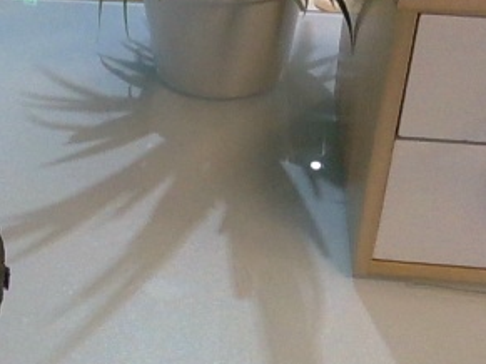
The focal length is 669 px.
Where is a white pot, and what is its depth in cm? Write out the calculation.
Position in the image: (216, 34)
Opposite edges: (149, 40), (293, 40)
Size in the image = 293 - 149 = 144 px
Real size ~ 13.9 cm
Distance = focal length * real size / size in the image = 669 * 13.9 / 144 = 64.6 cm
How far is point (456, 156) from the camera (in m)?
0.388
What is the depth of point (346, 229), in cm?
50.0
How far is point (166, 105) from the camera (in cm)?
65.1
